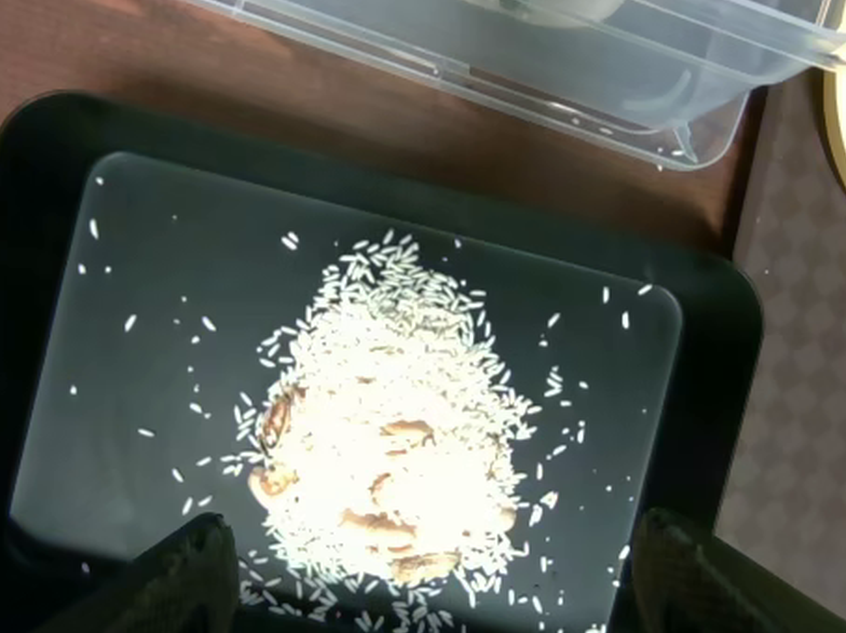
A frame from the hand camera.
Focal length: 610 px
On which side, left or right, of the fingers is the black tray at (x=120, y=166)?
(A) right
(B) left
(B) left
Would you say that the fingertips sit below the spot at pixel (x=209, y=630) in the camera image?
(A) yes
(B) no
(B) no
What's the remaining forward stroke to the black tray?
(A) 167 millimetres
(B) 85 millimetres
(A) 167 millimetres
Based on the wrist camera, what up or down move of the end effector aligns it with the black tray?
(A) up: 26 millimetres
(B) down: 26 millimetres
(A) up: 26 millimetres
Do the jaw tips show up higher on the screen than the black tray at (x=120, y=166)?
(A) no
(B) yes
(A) no
